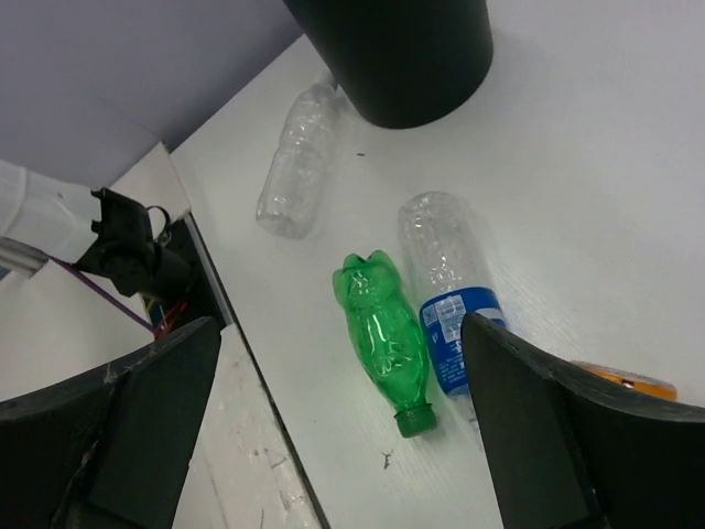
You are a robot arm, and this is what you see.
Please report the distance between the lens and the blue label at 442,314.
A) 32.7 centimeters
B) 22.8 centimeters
A
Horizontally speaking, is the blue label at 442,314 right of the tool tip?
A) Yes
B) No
A
